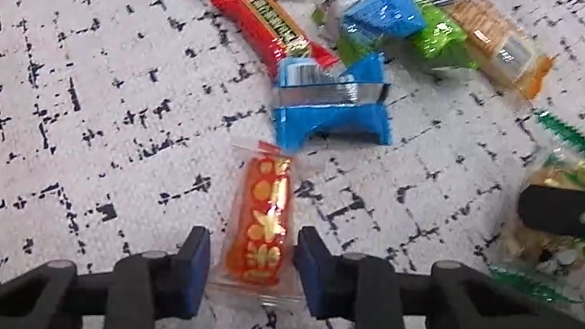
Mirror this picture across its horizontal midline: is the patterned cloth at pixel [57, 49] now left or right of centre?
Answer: Left
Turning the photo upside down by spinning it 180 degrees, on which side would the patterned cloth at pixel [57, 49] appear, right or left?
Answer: Right
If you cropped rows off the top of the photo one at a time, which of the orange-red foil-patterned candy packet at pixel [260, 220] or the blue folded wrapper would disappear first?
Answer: The blue folded wrapper
